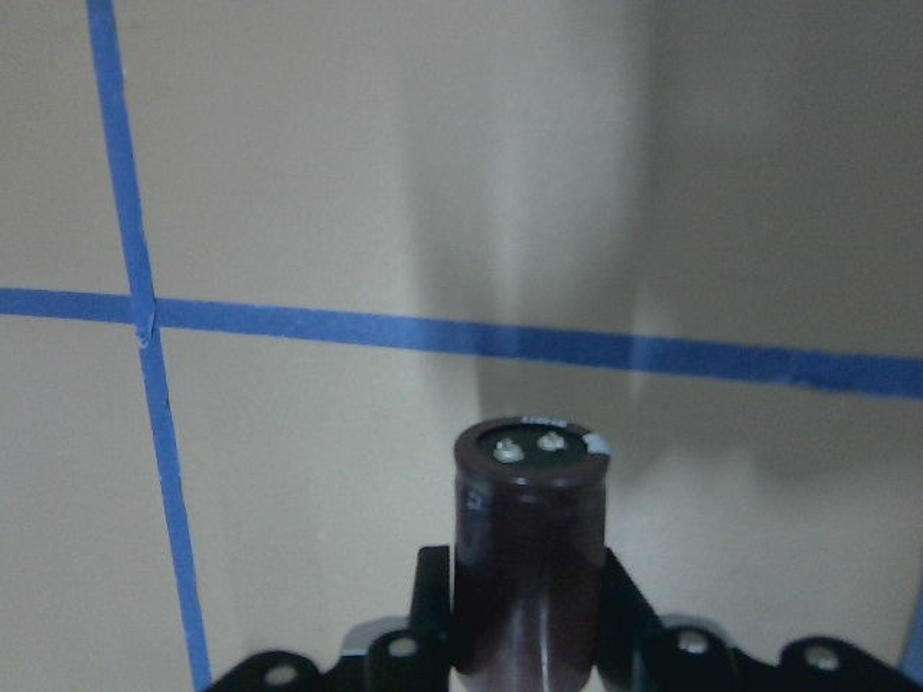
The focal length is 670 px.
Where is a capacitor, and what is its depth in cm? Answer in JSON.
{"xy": [530, 475], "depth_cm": 12.9}
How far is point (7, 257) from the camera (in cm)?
23.1
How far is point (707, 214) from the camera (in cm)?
16.3
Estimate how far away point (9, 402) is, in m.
0.251
